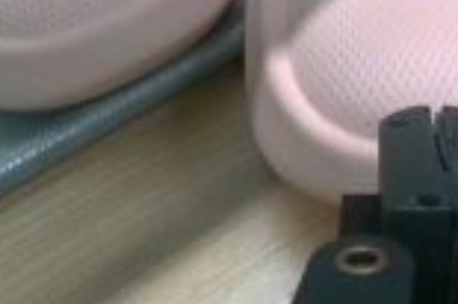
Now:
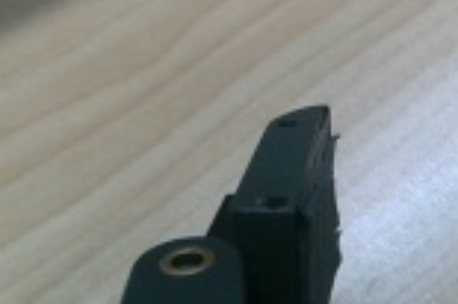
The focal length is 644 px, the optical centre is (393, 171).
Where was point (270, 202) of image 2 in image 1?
on the gripper
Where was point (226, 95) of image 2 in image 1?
out of view
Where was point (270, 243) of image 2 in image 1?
on the gripper
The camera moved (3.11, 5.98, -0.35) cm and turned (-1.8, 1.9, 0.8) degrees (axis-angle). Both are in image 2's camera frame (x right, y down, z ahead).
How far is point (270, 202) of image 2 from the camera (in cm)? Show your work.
Match in image 1: it moves with the camera, so can't triangulate
Estimated depth: about 8.0 cm
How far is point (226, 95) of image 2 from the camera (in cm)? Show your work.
Match in image 1: out of view, so can't triangulate
Estimated depth: about 15.9 cm
